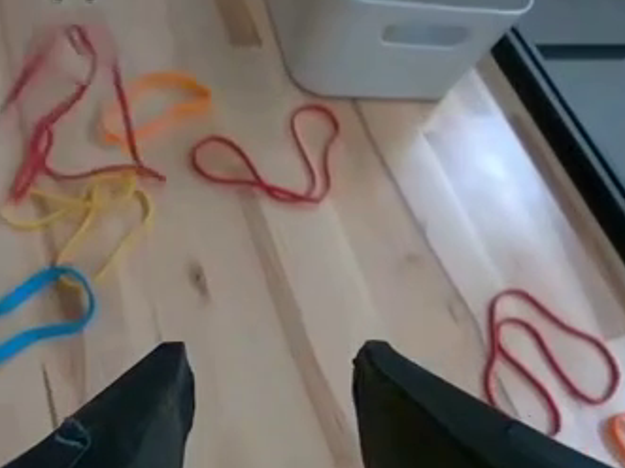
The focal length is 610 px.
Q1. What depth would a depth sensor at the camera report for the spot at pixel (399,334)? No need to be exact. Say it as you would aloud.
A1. three hundred thirty-seven millimetres

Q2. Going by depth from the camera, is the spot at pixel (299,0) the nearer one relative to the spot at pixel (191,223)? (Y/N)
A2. N

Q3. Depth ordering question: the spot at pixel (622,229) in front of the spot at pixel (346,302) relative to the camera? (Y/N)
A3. N

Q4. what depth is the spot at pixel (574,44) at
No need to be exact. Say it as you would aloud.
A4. two thousand two hundred twelve millimetres

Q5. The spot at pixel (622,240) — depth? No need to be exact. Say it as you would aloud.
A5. four hundred twenty-four millimetres

